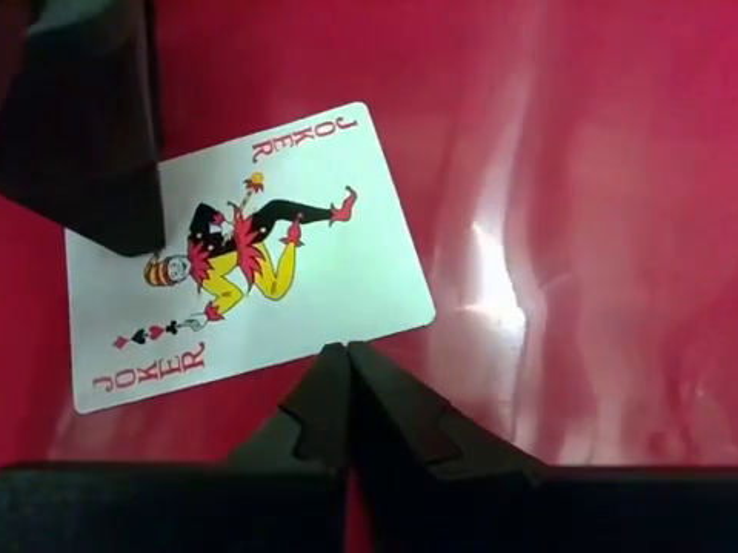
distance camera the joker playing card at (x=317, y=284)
about 115 millimeters

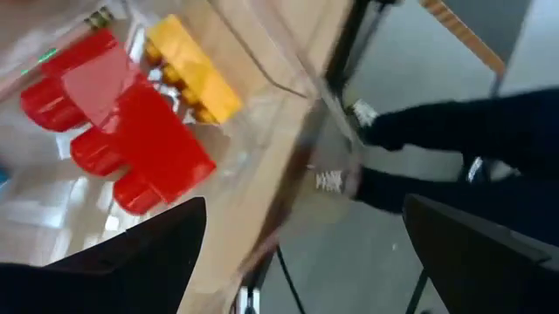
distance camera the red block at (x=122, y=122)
about 155 millimeters

